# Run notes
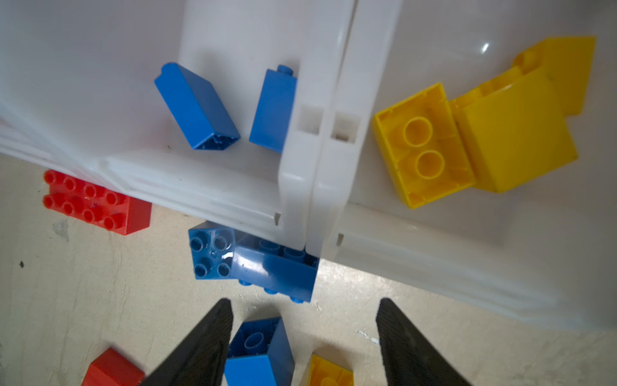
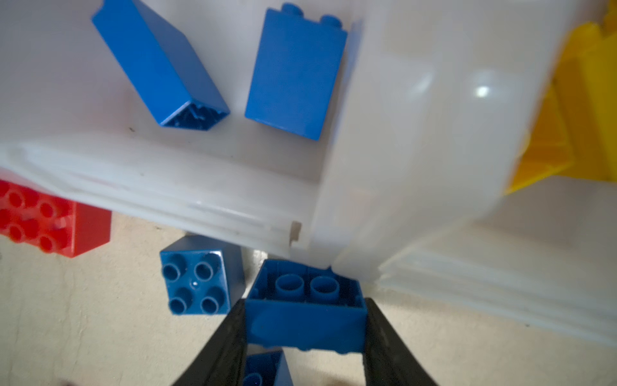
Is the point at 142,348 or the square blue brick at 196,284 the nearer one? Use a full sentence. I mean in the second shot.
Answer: Of the point at 142,348 and the square blue brick at 196,284, the camera is closer to the square blue brick at 196,284.
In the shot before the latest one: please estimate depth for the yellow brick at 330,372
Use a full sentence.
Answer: Seen from the camera, the yellow brick at 330,372 lies at a depth of 0.149m.
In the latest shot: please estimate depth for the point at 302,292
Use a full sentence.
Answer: The point at 302,292 is at a depth of 0.091m.
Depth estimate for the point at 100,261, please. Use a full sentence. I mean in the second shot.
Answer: The distance from the camera to the point at 100,261 is 0.132m.
